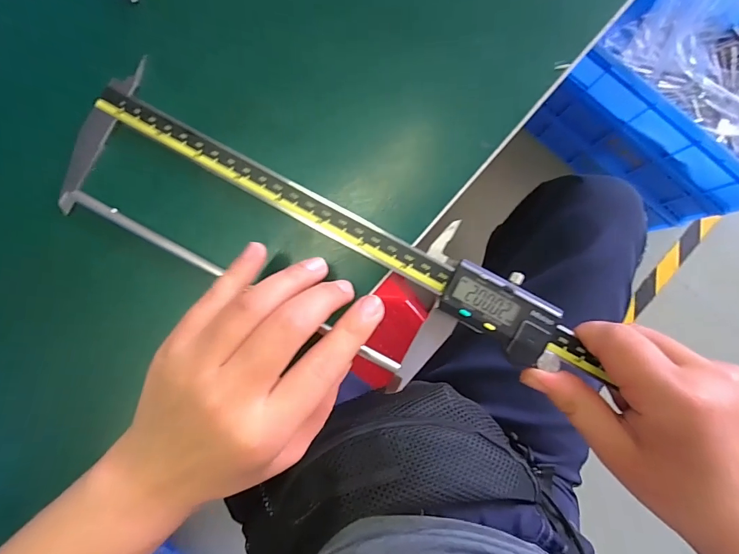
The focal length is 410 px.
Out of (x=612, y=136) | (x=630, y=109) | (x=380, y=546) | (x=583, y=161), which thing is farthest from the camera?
(x=583, y=161)

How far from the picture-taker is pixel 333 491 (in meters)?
0.29

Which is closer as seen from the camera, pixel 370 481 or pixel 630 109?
pixel 370 481

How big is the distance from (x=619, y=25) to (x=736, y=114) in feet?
0.80

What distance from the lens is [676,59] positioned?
24.36 inches

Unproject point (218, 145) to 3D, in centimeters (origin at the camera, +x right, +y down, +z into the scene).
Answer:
(-8.3, -7.2, 22.3)

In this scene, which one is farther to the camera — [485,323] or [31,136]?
[31,136]

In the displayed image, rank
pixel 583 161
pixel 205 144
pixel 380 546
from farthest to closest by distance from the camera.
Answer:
pixel 583 161, pixel 380 546, pixel 205 144

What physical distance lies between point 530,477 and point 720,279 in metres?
1.16

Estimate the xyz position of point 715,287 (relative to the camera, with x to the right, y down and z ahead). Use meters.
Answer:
(0.953, 0.030, 1.122)

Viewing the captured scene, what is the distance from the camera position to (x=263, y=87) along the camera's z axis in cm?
50.8

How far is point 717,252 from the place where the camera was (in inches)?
43.10

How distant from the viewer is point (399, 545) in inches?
10.96

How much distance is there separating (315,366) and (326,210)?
8.9 centimetres

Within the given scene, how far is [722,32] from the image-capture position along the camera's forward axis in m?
0.68

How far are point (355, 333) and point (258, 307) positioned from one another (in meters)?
0.04

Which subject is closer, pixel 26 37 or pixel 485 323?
pixel 485 323

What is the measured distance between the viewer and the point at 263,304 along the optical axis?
6.76 inches

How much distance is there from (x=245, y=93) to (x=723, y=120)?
0.77 metres

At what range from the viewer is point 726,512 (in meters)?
0.17

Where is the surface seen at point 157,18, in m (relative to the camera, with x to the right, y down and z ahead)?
(-0.203, -0.248, 0.391)

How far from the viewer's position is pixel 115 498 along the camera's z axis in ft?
0.60

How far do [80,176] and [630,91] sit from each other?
0.76 metres
